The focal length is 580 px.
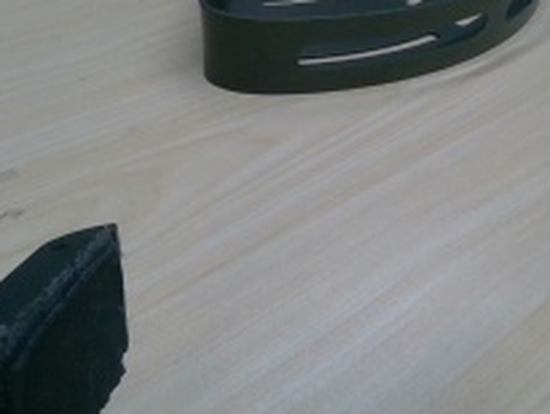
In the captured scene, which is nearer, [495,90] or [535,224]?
[535,224]

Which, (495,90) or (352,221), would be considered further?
(495,90)

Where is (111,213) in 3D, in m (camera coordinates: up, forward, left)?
(-0.003, 0.239, 0.066)

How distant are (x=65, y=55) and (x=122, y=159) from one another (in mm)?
107

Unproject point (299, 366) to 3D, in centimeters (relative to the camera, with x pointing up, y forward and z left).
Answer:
(-5.1, 18.5, -0.8)

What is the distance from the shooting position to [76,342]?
81 mm

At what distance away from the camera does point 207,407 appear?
0.576 ft

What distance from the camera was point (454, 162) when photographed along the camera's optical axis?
0.262 m

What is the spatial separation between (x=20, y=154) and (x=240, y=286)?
0.128 metres

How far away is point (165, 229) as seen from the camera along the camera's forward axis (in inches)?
9.11

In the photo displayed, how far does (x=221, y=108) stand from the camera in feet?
0.964

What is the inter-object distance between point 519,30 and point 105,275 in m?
0.342

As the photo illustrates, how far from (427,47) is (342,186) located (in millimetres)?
118

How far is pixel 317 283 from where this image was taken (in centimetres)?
21.1

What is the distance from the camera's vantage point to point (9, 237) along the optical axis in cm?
22.9

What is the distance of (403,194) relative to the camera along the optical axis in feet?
0.806

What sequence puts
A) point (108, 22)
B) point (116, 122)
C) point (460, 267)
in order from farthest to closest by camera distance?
point (108, 22)
point (116, 122)
point (460, 267)

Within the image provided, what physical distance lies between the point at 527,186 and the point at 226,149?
0.442ft

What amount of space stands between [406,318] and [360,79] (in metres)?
0.150

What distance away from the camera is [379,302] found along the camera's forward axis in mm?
204

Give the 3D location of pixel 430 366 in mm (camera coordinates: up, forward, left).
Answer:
(-52, 184, -50)

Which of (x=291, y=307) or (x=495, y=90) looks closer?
(x=291, y=307)

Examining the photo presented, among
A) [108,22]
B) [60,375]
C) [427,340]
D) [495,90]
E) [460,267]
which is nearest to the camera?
[60,375]
